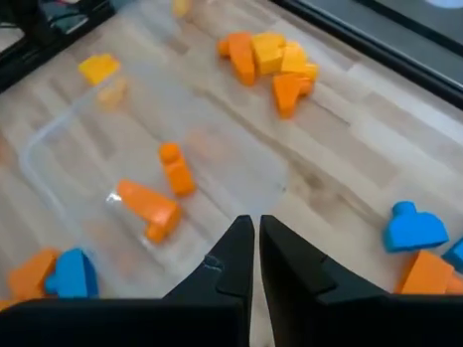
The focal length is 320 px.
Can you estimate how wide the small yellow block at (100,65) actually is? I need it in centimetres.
Best guess: 6.0cm.
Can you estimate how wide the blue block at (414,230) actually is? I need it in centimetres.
Best guess: 6.5cm.
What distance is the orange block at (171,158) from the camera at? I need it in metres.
Approximately 0.446m.
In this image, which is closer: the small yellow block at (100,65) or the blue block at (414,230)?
It's the blue block.
